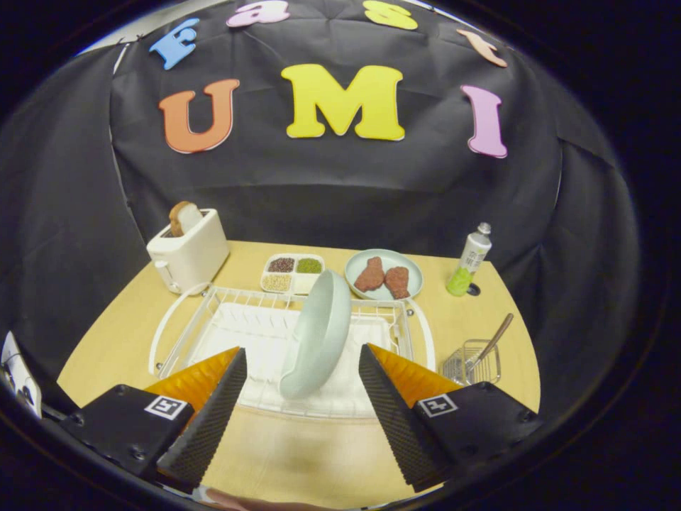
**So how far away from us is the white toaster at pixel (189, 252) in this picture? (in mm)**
429 millimeters

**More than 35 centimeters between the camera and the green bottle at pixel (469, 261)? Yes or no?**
Yes

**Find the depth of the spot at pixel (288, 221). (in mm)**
769 millimeters

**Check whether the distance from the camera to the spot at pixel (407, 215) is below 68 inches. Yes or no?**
Yes

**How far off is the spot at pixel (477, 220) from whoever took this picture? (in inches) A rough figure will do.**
29 inches

